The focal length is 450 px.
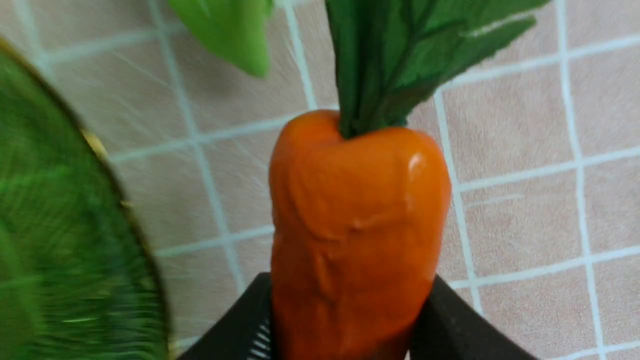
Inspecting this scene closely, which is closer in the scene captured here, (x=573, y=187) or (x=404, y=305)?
(x=404, y=305)

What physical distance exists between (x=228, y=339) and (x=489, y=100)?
206 millimetres

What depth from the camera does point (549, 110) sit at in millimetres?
240

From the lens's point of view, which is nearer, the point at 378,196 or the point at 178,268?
the point at 378,196

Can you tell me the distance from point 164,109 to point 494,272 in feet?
0.65

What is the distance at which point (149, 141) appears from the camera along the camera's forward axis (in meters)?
0.24

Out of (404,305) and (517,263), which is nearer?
(404,305)

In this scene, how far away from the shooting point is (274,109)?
233 mm

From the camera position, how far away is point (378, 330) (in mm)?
91

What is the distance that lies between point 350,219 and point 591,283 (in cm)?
20.9

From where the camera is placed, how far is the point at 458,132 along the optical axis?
0.25 meters

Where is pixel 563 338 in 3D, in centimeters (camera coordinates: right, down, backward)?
(12.3, 7.9, -23.9)

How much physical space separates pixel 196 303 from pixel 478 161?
0.17 m

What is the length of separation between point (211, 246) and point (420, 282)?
17.3 centimetres

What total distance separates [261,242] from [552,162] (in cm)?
15.9

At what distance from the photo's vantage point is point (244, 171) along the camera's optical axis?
0.24 m

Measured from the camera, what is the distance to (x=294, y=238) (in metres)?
0.09

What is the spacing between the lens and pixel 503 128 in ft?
0.80

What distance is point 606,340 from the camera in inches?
9.29

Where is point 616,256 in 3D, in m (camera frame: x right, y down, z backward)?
(0.148, 0.035, -0.236)

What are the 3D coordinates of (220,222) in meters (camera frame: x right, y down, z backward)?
(-0.058, 0.018, -0.240)
